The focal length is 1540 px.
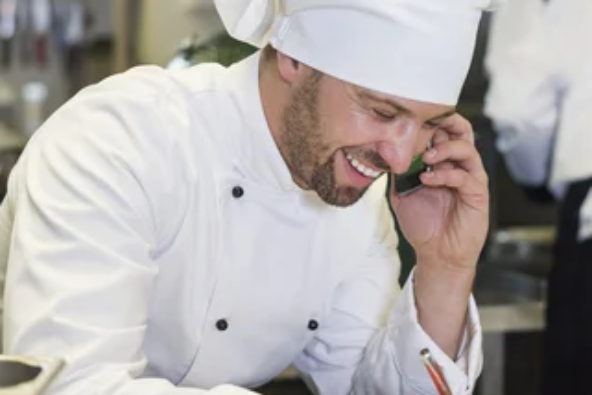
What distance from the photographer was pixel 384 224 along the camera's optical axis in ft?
6.52

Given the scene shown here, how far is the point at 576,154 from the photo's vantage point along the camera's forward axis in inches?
139

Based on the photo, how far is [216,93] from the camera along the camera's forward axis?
1.82 meters

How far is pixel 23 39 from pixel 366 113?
4.67m

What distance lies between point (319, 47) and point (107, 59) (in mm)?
4822

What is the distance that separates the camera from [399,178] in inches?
99.8

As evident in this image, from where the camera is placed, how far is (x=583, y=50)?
3.54 m

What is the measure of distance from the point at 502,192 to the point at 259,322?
7.88ft

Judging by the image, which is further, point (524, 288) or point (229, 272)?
point (524, 288)

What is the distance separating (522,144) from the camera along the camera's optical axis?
143 inches

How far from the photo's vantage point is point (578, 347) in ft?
11.4

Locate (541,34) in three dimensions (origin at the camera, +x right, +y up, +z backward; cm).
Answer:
(57, 38, -359)

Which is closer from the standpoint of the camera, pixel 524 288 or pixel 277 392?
pixel 277 392

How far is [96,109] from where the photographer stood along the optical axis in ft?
5.73

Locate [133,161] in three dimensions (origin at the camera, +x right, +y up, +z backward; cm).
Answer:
(-18, 4, -169)

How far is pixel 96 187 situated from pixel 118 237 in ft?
0.20

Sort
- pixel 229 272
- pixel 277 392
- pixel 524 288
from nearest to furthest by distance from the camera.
pixel 229 272 → pixel 277 392 → pixel 524 288

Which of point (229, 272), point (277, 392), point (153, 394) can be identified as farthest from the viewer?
point (277, 392)

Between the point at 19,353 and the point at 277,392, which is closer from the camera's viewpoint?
the point at 19,353

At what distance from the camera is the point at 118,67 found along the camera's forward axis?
6236mm

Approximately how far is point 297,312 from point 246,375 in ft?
0.33

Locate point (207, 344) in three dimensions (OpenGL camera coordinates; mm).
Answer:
(-105, -174, -1825)

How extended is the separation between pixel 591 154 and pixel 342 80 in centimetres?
191
